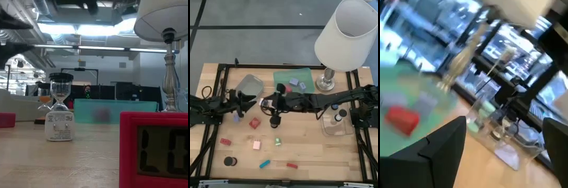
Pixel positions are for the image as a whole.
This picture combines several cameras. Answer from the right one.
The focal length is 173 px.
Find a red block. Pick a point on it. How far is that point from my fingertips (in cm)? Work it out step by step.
Where the fingertips would meet: at (503, 124), depth ≈ 11.0 cm
Red block: at (401, 118), depth ≈ 31.9 cm
Ahead = object depth - fingertip depth = 31.9 - 11.0 = 20.9 cm
Right of the fingertips ≈ -17.1 cm
Down from the fingertips ≈ 2.7 cm
Total distance = √(ahead² + right² + down²) = √(20.9² + (-17.1)² + 2.7²) = 27.1 cm
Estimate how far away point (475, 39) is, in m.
0.529
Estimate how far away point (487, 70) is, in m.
1.152
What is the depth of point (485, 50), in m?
1.329
